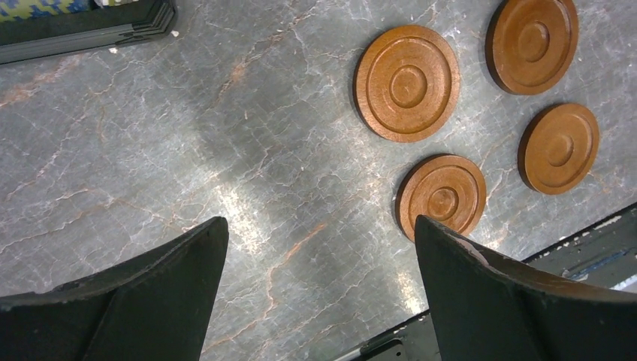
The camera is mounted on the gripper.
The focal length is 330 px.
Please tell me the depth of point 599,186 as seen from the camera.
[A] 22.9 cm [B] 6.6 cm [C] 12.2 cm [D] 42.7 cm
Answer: [D]
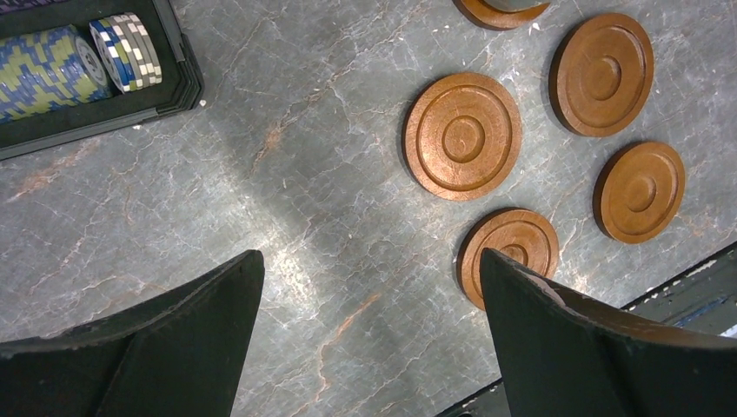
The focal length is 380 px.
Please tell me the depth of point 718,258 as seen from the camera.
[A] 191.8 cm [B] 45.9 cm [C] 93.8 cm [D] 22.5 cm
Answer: [B]
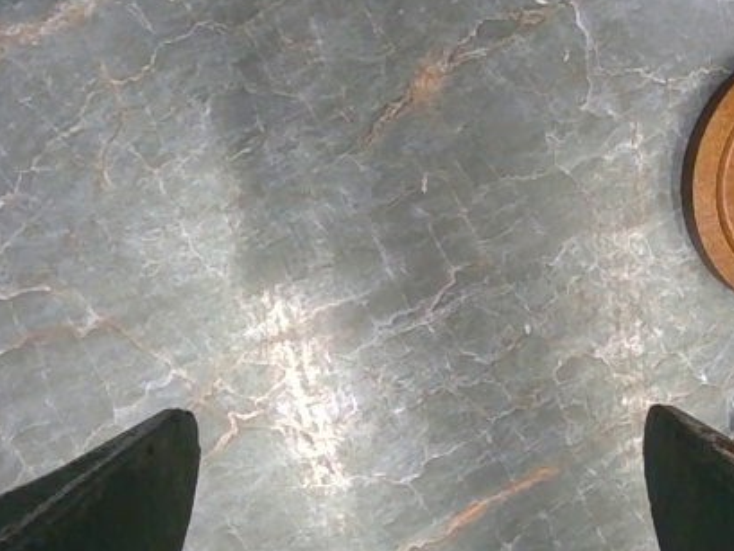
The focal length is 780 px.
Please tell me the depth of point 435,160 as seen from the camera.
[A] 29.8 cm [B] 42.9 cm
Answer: [A]
